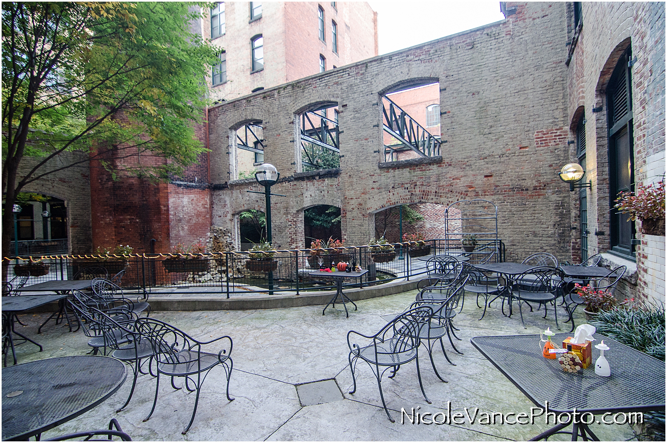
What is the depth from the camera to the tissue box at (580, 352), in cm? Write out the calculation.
Edges: (586, 340), (586, 368)
Real size across the line of sight ≈ 17.9 cm
Size in the image = 368 − 340 = 28 px
Focal length ≈ 310 px
Distance = focal length × real size ÷ size in the image = 310 × 17.9 ÷ 28 = 198.2 cm
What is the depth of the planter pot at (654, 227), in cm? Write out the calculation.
Edges: (641, 227), (665, 227)
Real size across the line of sight ≈ 24.7 cm
Size in the image = 665 − 641 = 24 px
Distance = focal length × real size ÷ size in the image = 310 × 24.7 ÷ 24 = 319.0 cm
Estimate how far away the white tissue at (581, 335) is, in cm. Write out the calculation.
Edges: (570, 340), (594, 340)
Real size across the line of sight ≈ 15.6 cm
Size in the image = 594 − 570 = 24 px
Distance = focal length × real size ÷ size in the image = 310 × 15.6 ÷ 24 = 201.5 cm
